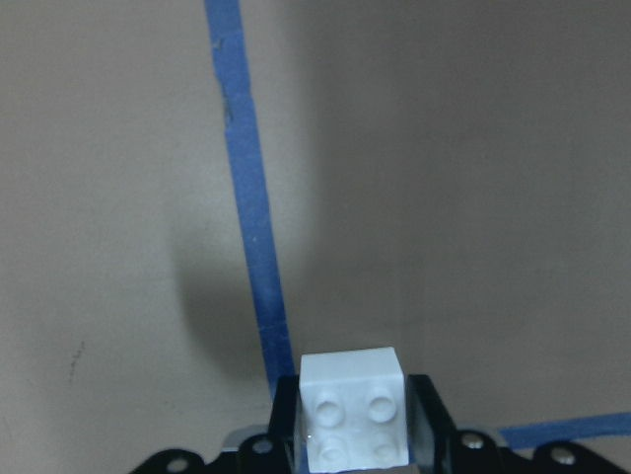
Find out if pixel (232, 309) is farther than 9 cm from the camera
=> Yes.
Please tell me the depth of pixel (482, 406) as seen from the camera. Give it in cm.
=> Depth: 16.8 cm.
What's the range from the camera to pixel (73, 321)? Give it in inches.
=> It's roughly 6.3 in from the lens.
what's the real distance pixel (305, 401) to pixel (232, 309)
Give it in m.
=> Roughly 0.040 m in a straight line.
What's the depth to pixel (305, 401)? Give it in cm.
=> Estimated at 14.4 cm.
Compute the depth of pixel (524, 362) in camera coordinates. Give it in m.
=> Approximately 0.164 m.
